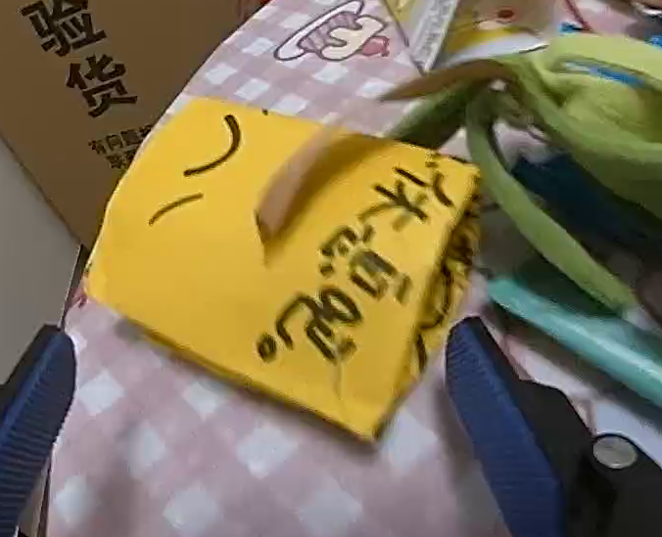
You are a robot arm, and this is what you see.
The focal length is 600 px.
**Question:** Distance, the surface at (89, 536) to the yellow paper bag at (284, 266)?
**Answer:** 4 in

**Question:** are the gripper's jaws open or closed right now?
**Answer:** open, spread apart

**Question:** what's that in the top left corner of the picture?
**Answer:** it's a brown cardboard box with black chinese characters printed on it.

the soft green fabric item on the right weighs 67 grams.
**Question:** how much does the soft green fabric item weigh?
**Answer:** 67 grams

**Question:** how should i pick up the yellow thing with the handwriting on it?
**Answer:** grip it gently by its sides so you don't crush or crease it.

